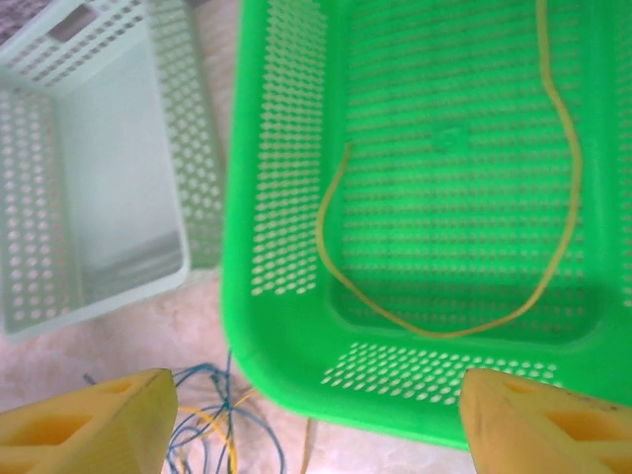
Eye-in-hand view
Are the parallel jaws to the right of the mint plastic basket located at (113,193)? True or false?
True.
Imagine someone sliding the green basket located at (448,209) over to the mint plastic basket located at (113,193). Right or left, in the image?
Left.
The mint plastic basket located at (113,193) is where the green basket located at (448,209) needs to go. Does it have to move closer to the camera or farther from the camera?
Farther.
